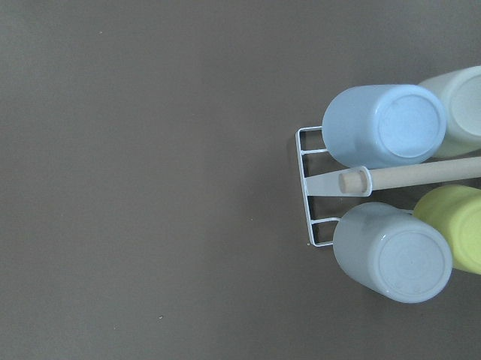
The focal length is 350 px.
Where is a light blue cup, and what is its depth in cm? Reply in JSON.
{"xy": [378, 127], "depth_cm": 24.0}
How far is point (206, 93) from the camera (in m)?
0.40
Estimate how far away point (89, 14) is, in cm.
39.5
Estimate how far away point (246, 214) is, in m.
0.39
